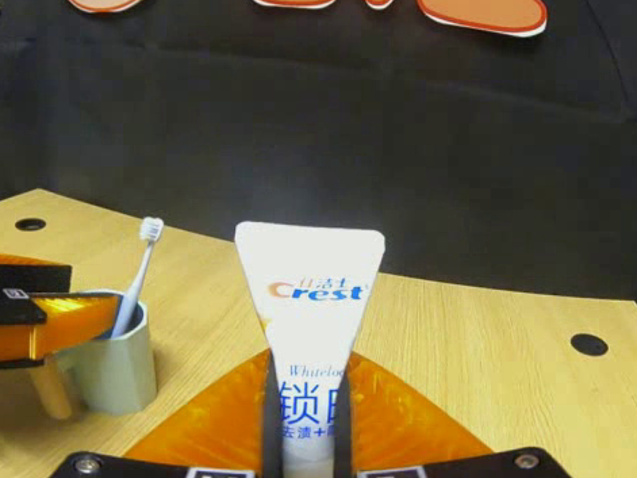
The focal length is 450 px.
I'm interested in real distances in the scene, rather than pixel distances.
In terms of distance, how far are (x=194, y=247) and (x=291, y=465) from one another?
0.585 meters

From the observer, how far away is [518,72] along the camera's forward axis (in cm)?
42.2

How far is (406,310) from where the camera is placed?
53.7cm

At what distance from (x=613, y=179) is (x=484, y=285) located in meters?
0.244

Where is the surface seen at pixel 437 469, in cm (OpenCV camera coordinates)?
(2.3, 5.3, 7.2)

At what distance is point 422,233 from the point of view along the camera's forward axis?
22.67 inches

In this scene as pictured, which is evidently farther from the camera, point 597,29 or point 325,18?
point 325,18

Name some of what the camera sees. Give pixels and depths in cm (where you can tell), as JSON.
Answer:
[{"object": "cup", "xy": [111, 359], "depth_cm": 27.9}, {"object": "white toothpaste tube", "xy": [310, 318], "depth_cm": 14.0}, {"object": "toothbrush", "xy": [137, 274]}]

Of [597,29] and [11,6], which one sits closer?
[597,29]

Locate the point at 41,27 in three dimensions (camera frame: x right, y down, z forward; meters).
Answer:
(-0.528, -0.427, 0.599)

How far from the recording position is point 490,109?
0.458m

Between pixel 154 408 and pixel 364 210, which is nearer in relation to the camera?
pixel 154 408

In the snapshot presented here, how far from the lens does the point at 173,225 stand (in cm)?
71.4

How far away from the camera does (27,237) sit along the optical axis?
578 millimetres

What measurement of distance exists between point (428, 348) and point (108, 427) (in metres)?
0.332

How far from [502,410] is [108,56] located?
772mm

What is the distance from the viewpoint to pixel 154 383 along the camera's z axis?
13.27 inches

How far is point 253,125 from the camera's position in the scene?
0.571 meters
